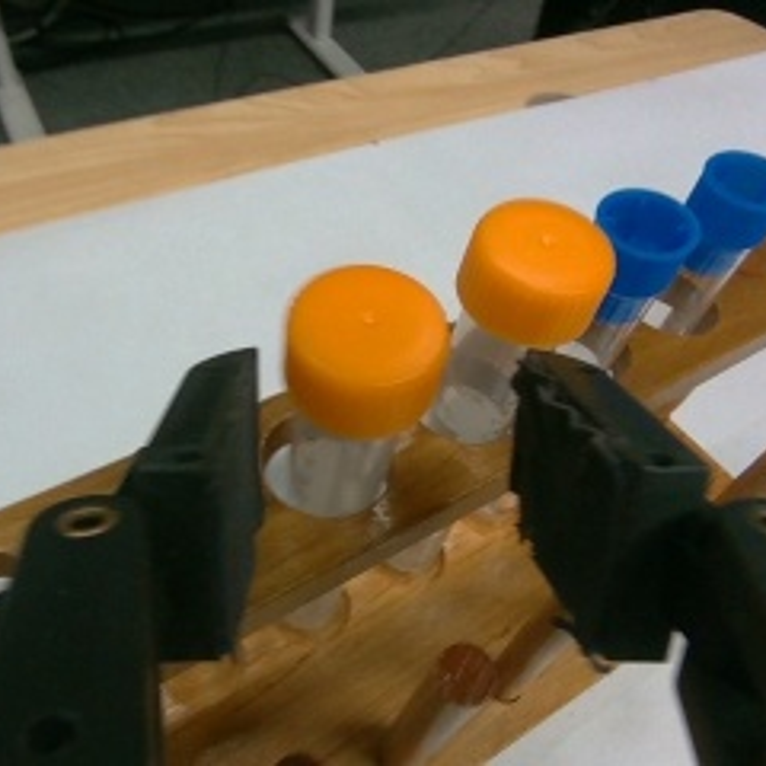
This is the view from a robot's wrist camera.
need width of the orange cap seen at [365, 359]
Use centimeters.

1.9 centimeters

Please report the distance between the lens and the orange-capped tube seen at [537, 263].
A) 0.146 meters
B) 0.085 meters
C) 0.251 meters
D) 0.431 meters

B

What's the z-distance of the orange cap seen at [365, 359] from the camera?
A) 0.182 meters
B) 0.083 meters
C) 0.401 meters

B

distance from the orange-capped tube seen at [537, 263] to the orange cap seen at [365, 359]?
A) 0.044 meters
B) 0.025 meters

B

